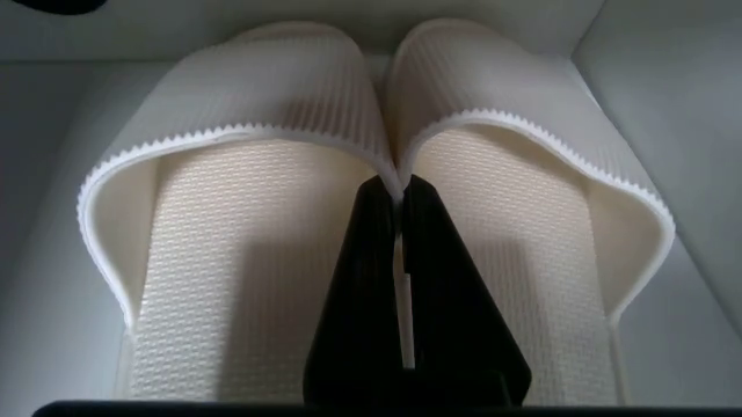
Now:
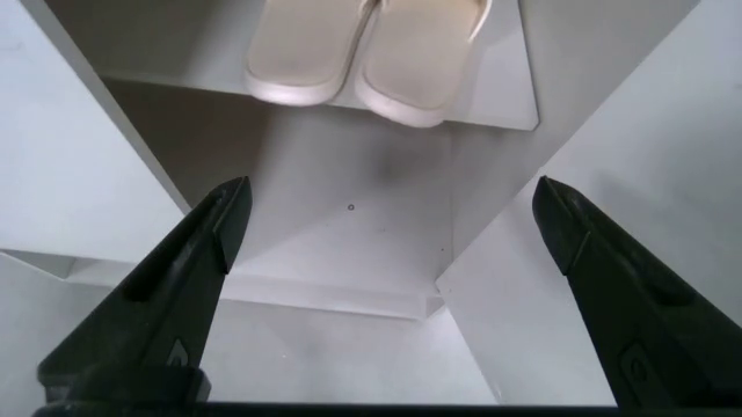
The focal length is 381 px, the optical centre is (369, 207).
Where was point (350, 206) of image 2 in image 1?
out of view
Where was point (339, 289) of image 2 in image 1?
out of view
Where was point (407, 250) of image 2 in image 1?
out of view
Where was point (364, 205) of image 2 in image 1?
out of view
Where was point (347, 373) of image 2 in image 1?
out of view
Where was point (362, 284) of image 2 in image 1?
out of view
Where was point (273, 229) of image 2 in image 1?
out of view
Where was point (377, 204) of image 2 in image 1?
out of view
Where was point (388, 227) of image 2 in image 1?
out of view
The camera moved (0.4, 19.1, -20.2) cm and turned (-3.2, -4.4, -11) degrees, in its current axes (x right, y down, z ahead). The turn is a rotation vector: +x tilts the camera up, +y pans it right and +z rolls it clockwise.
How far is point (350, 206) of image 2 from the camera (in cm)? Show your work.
Match in image 1: out of view, so can't triangulate
Estimated depth ≈ 53.3 cm
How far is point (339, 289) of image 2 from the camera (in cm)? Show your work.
Match in image 1: out of view, so can't triangulate
Estimated depth ≈ 48.8 cm
